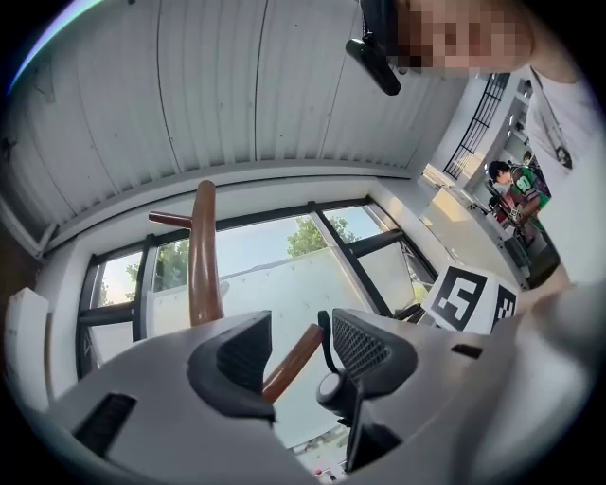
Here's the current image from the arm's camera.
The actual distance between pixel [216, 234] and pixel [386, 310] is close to 158 cm.
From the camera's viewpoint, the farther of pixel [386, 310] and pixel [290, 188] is pixel [290, 188].
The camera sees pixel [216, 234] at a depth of 121 cm.
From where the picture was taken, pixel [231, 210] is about 121 cm away.
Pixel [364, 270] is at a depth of 112 cm.
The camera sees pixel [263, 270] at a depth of 108 cm.
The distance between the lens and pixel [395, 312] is 117 cm.
